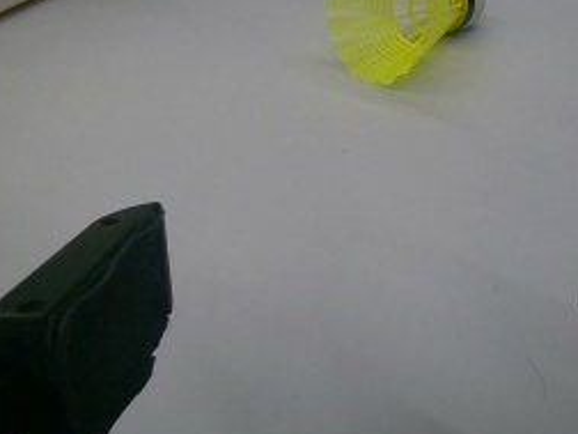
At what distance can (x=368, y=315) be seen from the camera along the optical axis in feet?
0.49

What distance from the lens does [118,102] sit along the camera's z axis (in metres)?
0.25

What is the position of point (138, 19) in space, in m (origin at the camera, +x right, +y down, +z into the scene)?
(-0.093, -0.124, 0.314)

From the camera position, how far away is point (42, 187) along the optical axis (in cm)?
21.3

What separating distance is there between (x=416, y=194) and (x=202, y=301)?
0.08 meters

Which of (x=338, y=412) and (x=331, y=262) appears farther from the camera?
(x=331, y=262)

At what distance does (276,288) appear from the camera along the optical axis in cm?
16.2

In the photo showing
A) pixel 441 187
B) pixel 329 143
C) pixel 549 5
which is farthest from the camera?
pixel 549 5

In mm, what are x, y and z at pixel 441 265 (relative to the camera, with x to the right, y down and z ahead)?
(49, 16, 159)

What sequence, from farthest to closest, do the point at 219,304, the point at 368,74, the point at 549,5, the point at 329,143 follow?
1. the point at 549,5
2. the point at 368,74
3. the point at 329,143
4. the point at 219,304

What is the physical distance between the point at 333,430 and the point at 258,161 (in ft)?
0.36

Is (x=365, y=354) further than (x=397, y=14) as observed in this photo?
No

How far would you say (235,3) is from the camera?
31.4cm

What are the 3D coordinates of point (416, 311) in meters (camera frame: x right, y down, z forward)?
(0.039, 0.028, 0.149)

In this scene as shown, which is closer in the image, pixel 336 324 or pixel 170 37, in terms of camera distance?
pixel 336 324

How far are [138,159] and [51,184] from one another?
0.04m

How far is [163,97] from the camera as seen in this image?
24.8 centimetres

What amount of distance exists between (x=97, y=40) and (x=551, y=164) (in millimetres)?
259

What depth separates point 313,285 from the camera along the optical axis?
0.526 feet

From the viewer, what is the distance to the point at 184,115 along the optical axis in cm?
23.4

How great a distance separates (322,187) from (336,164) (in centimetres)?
1.4

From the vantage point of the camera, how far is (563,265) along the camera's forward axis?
152 mm

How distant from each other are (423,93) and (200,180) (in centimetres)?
10.7
